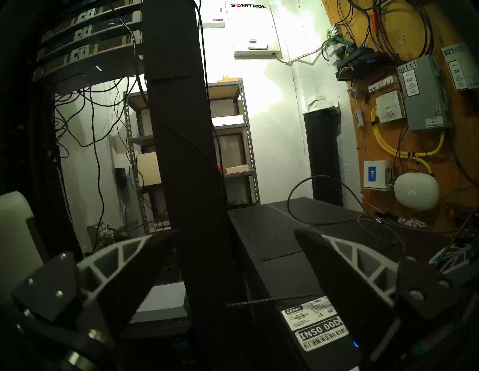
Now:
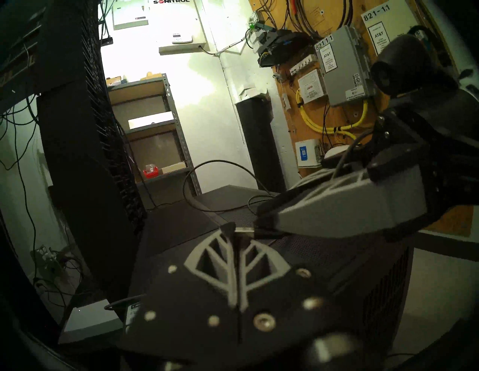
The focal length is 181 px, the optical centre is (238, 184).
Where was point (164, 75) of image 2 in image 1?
[240, 79]
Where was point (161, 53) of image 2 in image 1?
[235, 57]
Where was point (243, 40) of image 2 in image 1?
[318, 52]
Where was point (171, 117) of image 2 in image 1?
[242, 121]
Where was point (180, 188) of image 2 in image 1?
[237, 190]
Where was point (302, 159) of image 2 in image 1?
[370, 179]
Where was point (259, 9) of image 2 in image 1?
[338, 23]
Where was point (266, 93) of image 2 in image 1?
[337, 106]
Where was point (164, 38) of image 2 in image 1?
[240, 43]
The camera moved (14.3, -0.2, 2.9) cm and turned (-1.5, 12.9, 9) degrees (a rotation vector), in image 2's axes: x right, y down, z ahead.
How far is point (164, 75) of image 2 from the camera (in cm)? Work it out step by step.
Match in image 1: (240, 79)
Lens distortion: too large to triangulate
Depth ≈ 128.6 cm
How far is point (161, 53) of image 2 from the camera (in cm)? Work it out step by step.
Match in image 1: (235, 57)
Lens distortion: too large to triangulate
Depth ≈ 154.4 cm
